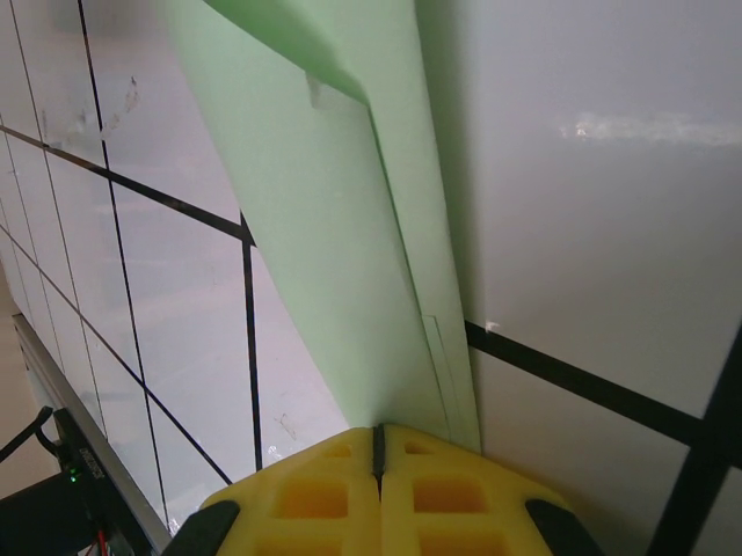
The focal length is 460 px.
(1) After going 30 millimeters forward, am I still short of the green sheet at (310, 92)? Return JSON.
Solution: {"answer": false}
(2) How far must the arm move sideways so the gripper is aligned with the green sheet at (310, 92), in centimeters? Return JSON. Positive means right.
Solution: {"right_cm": -1.2}
